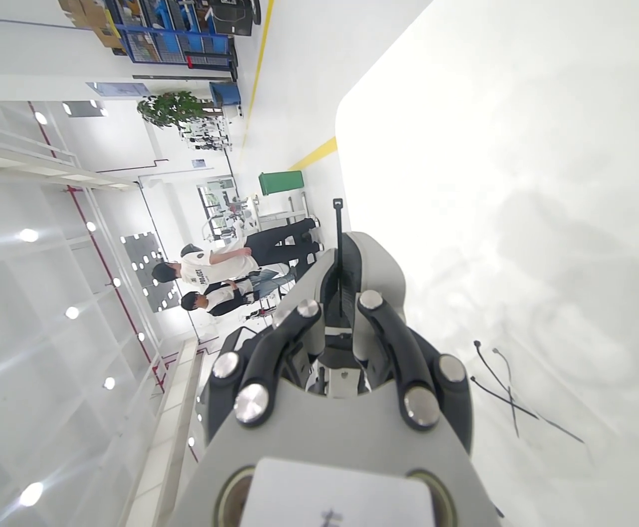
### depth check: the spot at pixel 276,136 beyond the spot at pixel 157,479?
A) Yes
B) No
B

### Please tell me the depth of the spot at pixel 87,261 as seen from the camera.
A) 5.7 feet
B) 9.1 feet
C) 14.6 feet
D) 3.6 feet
C

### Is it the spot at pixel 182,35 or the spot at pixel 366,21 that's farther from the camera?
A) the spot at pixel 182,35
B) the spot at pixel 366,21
A

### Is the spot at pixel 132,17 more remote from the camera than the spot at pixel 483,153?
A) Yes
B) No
A

